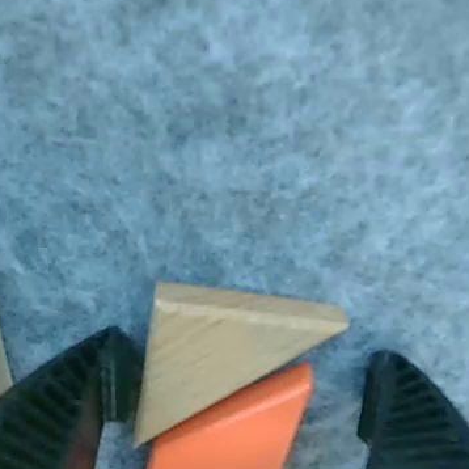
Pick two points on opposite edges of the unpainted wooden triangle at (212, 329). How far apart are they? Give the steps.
Real span ≈ 2.1 cm
Endpoints: (188, 284), (244, 386)
Span in the image = sqrt((244 - 188)^2 + (386 - 284)^2) = 116 px
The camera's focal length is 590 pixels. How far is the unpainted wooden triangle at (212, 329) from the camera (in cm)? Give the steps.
Depth = focal length * real span / span in the image = 590 * 2.1 / 116 = 10.7 cm
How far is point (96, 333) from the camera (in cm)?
11.2
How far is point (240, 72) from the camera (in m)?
0.097
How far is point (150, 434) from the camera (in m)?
0.113
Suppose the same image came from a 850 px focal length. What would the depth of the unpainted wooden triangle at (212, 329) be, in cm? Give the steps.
Depth = focal length * real span / span in the image = 850 * 2.1 / 116 = 15.4 cm
